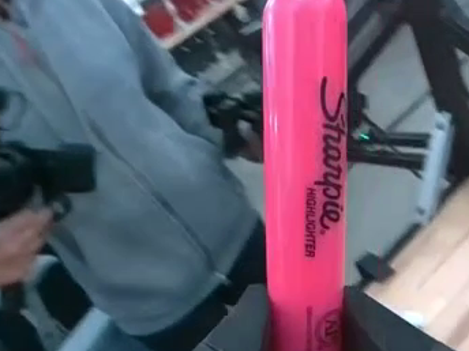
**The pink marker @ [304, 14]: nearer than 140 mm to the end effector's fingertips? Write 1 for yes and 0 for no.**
1

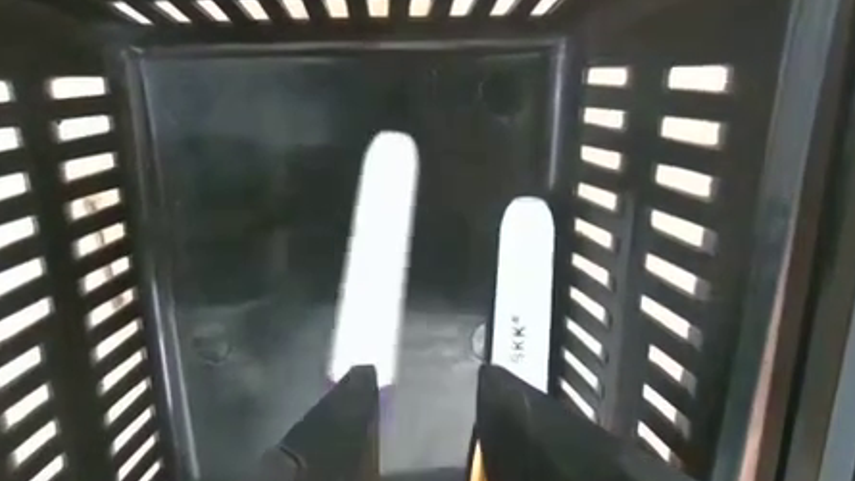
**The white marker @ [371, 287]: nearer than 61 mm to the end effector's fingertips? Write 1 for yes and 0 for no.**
1

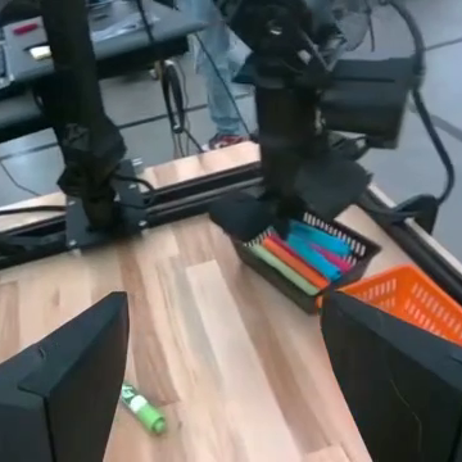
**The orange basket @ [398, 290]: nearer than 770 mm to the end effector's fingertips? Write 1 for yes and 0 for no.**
1

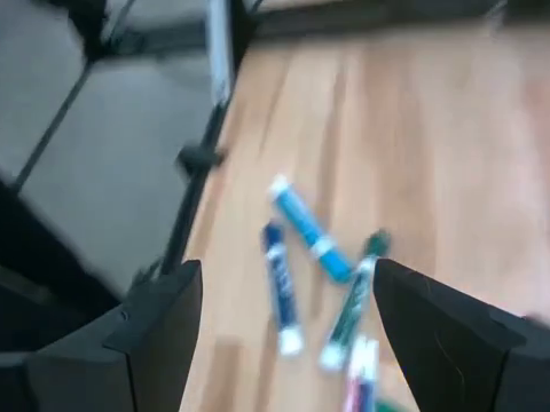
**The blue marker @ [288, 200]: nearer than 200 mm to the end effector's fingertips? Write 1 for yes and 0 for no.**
0

